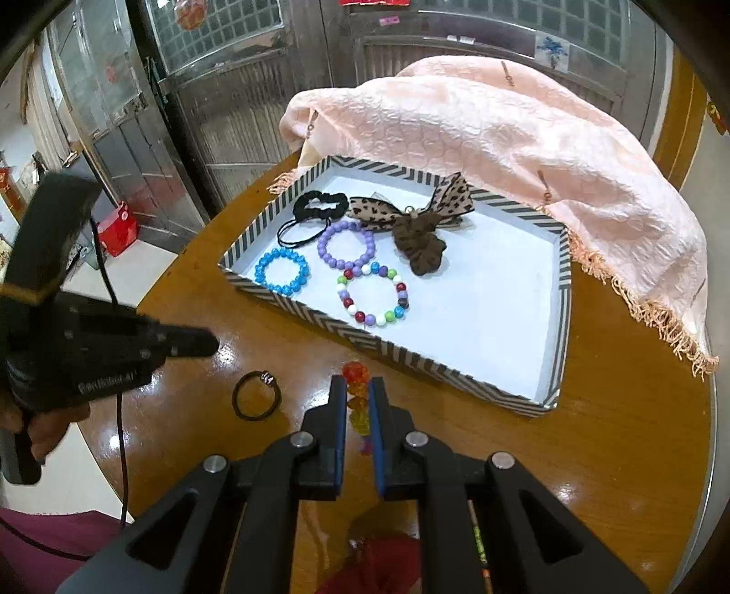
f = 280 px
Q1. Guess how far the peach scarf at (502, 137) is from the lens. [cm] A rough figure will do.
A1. 29 cm

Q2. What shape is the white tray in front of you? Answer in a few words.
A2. Rectangular

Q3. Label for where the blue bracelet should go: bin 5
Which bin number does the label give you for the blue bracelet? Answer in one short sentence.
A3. The label says the blue bracelet should go in bin 5.

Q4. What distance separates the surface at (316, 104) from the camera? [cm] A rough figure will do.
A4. 36 cm

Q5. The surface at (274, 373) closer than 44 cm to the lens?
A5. yes

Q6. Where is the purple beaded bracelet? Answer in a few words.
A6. In the tray with the striped rim

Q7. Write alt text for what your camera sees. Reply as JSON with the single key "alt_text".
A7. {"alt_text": "A robot gripper over a shiny wooden table with beaded bracelets and hair accessories in a white tray, and a pale pink fringed cloth behind it."}

